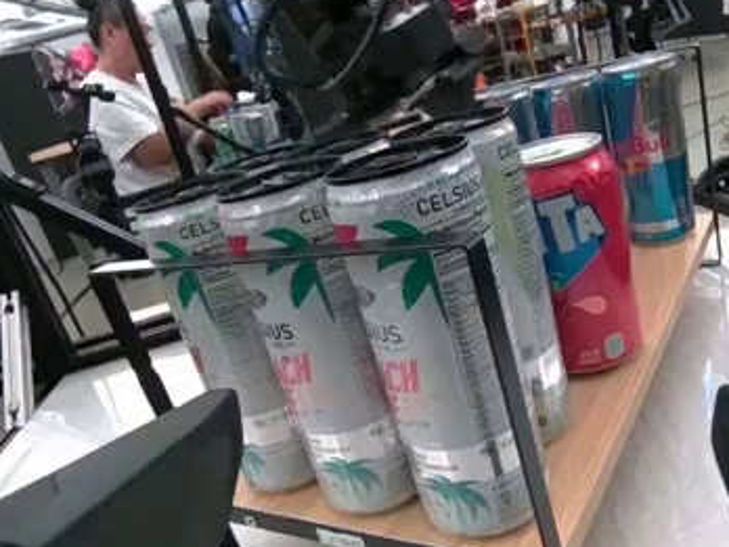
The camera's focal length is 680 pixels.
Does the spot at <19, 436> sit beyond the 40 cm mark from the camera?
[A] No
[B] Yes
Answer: [B] Yes
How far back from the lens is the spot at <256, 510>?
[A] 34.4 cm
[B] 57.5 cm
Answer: [A] 34.4 cm
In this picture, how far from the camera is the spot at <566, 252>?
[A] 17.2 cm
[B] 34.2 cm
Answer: [B] 34.2 cm
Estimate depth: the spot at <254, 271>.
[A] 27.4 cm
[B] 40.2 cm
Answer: [A] 27.4 cm
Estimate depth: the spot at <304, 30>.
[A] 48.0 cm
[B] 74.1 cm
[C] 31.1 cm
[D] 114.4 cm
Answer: [A] 48.0 cm
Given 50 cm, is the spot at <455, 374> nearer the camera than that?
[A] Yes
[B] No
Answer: [A] Yes
